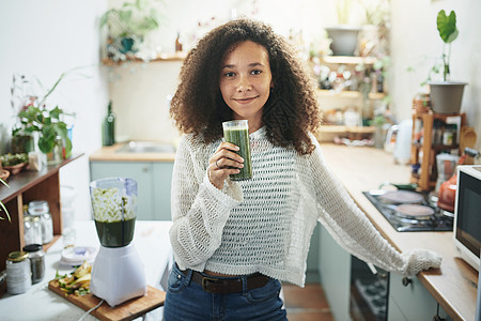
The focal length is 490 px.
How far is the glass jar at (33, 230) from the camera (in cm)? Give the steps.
Edge pixels: (32, 215), (33, 244)
Physical size ~ 11.0 cm
Size in pixels = sqrt((33 - 32)**2 + (244 - 215)**2) = 29 px
Distance from the camera = focal length * physical size / size in pixels = 490 * 11.0 / 29 = 185.9 cm
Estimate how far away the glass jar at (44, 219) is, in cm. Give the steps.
Edge pixels: (36, 200), (47, 243)
Physical size ~ 18.4 cm
Size in pixels = sqrt((47 - 36)**2 + (243 - 200)**2) = 44 px
Distance from the camera = focal length * physical size / size in pixels = 490 * 18.4 / 44 = 204.9 cm
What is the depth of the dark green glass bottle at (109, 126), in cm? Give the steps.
Edge pixels: (109, 100), (109, 146)
Physical size ~ 37.1 cm
Size in pixels = 146 - 100 = 46 px
Distance from the camera = focal length * physical size / size in pixels = 490 * 37.1 / 46 = 395.2 cm
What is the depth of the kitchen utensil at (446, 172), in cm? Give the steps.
Edge pixels: (438, 154), (436, 192)
Physical size ~ 18.4 cm
Size in pixels = sqrt((438 - 436)**2 + (192 - 154)**2) = 38 px
Distance from the camera = focal length * physical size / size in pixels = 490 * 18.4 / 38 = 237.3 cm
